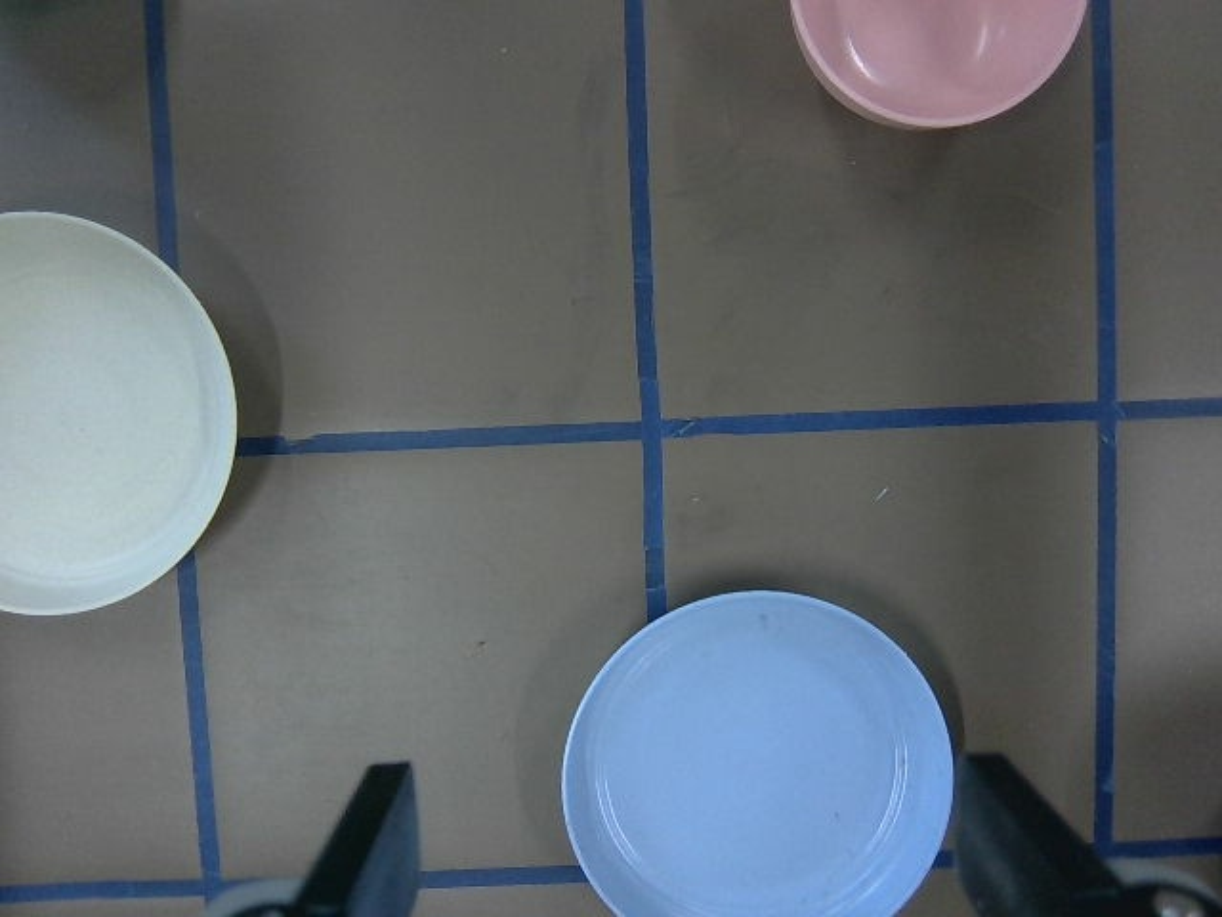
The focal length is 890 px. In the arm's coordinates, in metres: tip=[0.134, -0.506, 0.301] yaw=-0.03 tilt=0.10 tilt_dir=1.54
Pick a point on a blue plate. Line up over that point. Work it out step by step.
Blue plate: at (758, 755)
Spot straight below the gripper: (640, 558)
Offset right in the picture ≈ 0.061 m
Offset up in the picture ≈ -0.107 m
Picture right, in the arm's axes = (cos(yaw), sin(yaw)) = (cos(-0.03), sin(-0.03)) = (1.000, -0.030)
Picture up, in the arm's axes = (-sin(yaw), cos(yaw)) = (0.030, 1.000)
Move = offset right × picture right + offset up × picture up = 0.061 × (1.000, -0.030) + (-0.107) × (0.030, 1.000) = (0.058, -0.109) m
Target = tip + move = (0.134, -0.506) + (0.058, -0.109) = (0.192, -0.615) m
Length of the move = √(0.058² + (-0.109)²) = 0.123 m
Lined up already (within 0.02 m)? 0.123 ≥ 0.02, so no
